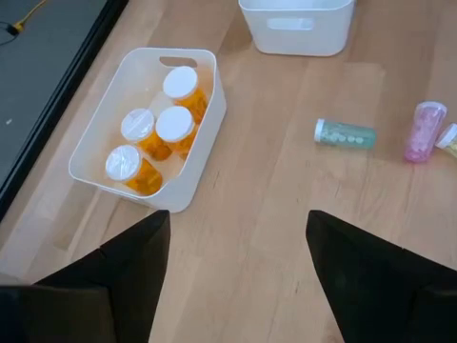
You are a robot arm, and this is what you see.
Imagine someone sliding the teal bottle located at 335,133 over to the yellow bottle located at 139,132. Right or left, in the image?
(A) left
(B) right
A
Would the pink bottle located at 430,110 need to be moved right to sit directly in line with the unmoving gripper?
(A) Yes
(B) No
B
Does the gripper overshoot the teal bottle located at 335,133 with its fingertips when it advances 50 cm in its pointing direction?
(A) Yes
(B) No
A
Would the gripper fingertips overshoot the pink bottle located at 430,110 given a forward move of 50 cm?
(A) No
(B) Yes
B
